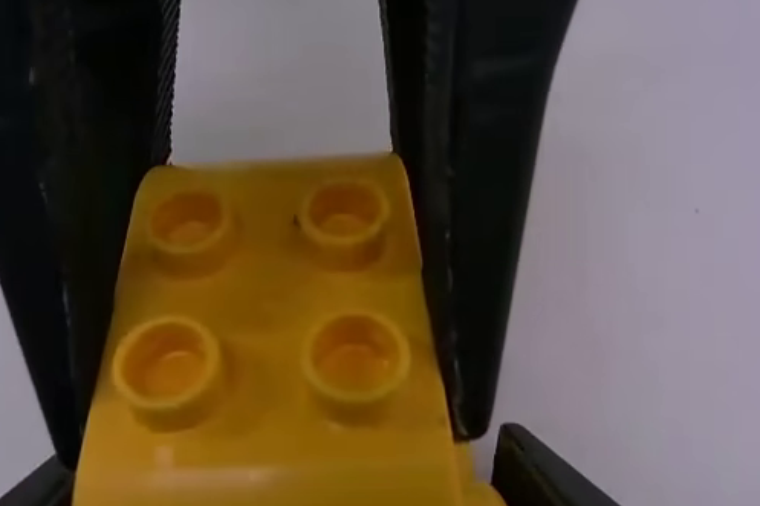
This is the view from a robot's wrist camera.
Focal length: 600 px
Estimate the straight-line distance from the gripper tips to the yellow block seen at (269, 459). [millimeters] about 43 millimetres
